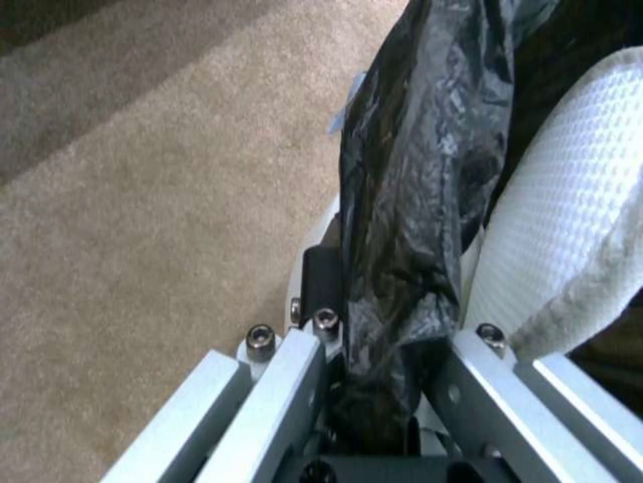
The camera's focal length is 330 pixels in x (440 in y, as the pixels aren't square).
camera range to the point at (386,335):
0.082 m.
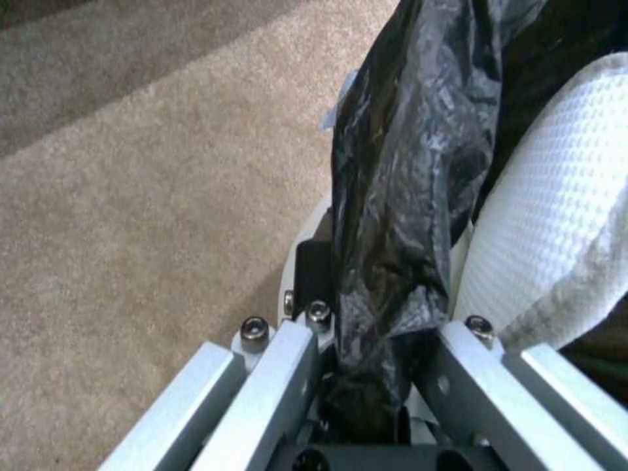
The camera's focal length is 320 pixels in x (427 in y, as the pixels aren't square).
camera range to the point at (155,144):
0.415 m.
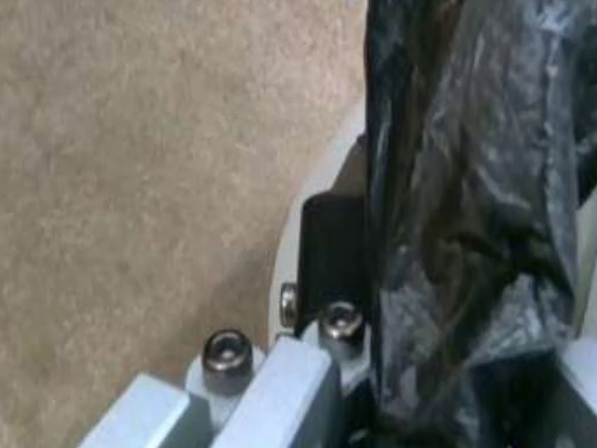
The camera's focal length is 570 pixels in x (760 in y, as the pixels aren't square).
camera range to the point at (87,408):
0.370 m.
